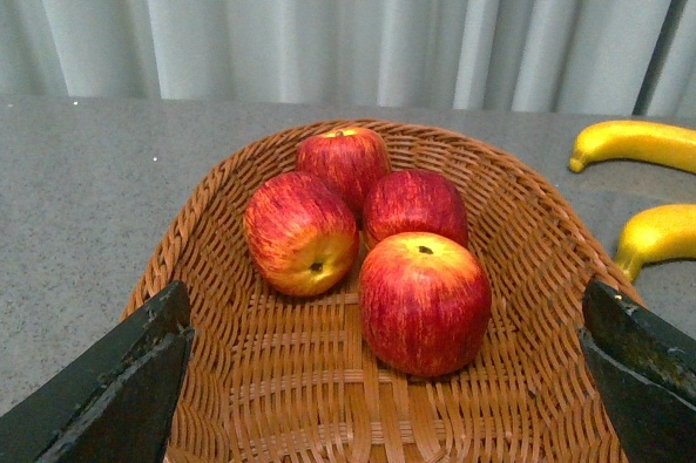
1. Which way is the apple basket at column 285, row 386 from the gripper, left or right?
From what I can see, left.
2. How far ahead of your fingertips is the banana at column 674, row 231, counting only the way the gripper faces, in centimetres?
Approximately 20.0 centimetres.
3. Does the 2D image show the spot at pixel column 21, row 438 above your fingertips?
No.
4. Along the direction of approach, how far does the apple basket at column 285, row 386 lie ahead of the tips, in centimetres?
The apple basket at column 285, row 386 is 8.0 centimetres ahead.
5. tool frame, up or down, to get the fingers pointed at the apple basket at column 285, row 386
You'd move down.
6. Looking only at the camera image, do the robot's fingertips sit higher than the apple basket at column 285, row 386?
Yes.
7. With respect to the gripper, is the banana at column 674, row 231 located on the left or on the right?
My answer: right.
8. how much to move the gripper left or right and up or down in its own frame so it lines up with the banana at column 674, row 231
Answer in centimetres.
The gripper should go 23.8 centimetres right and 12.7 centimetres down.
